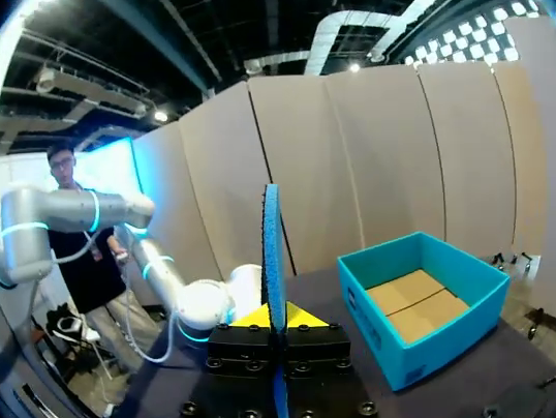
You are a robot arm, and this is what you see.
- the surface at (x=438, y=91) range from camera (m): 1.22
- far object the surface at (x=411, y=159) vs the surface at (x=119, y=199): surface at (x=411, y=159)
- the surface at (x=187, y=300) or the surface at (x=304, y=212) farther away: surface at (x=304, y=212)
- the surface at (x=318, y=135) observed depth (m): 1.59
